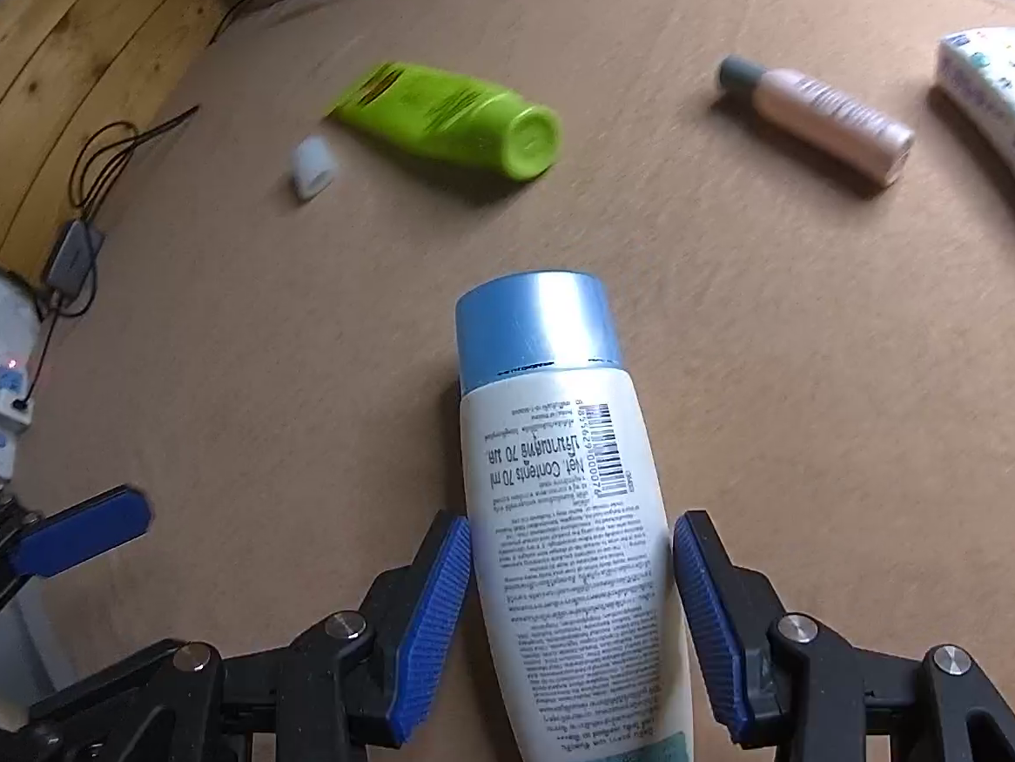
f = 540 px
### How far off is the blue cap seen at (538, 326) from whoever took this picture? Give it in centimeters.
12.7 cm

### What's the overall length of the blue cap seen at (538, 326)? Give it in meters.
0.040 m

